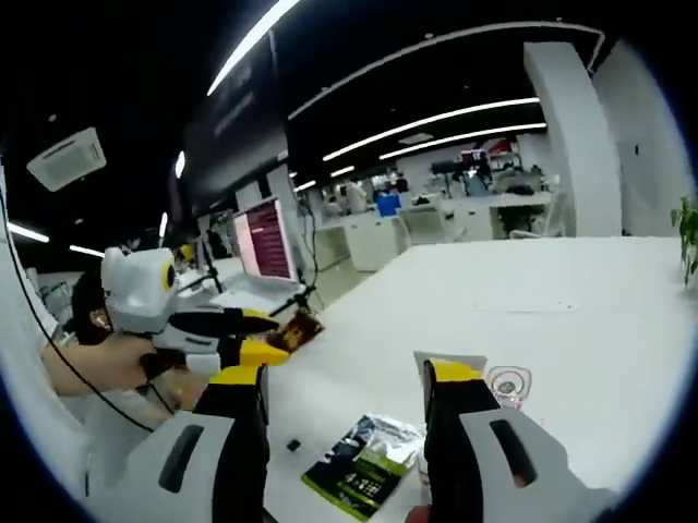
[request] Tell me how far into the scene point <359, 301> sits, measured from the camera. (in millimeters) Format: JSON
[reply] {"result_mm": 755}
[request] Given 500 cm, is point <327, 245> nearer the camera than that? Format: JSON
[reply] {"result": true}
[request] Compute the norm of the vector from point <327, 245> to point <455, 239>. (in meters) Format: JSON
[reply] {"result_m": 2.348}
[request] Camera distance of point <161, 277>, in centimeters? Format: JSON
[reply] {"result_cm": 16.3}
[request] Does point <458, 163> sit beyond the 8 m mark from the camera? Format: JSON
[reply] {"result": false}
